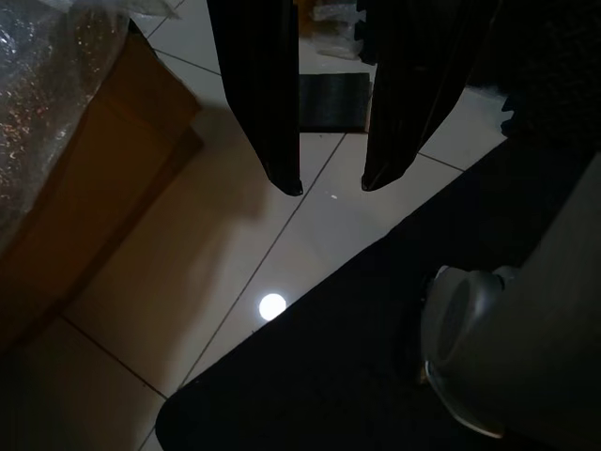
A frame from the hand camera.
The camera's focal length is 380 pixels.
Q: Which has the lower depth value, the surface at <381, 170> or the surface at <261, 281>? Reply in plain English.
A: Depth-wise, of the surface at <381, 170> and the surface at <261, 281>, the nearer is the surface at <381, 170>.
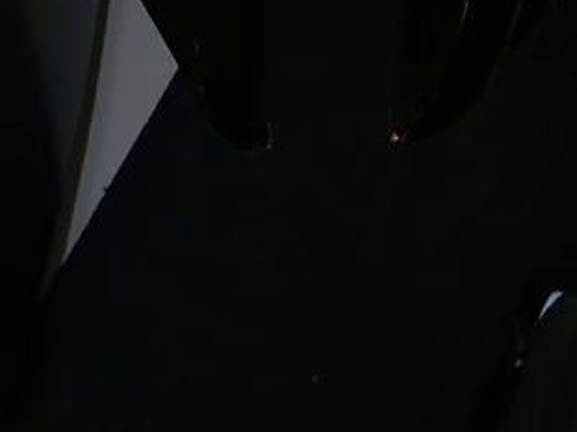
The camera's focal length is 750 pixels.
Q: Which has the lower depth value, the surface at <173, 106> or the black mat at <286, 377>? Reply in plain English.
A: Depth-wise, of the surface at <173, 106> and the black mat at <286, 377>, the nearer is the black mat at <286, 377>.
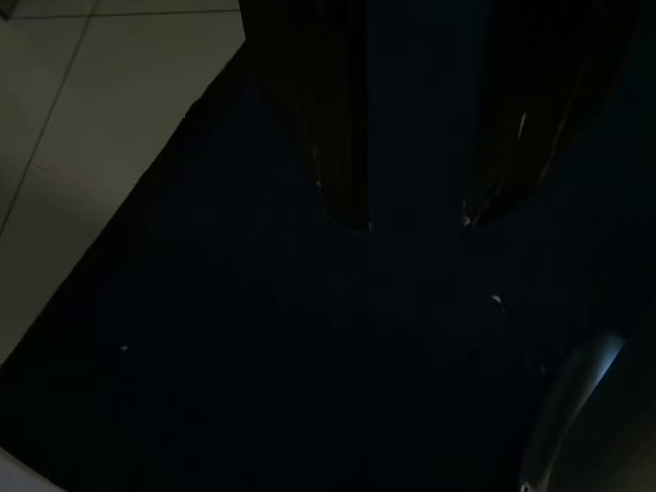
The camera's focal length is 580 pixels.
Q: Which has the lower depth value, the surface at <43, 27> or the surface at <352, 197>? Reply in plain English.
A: Depth-wise, of the surface at <43, 27> and the surface at <352, 197>, the nearer is the surface at <352, 197>.
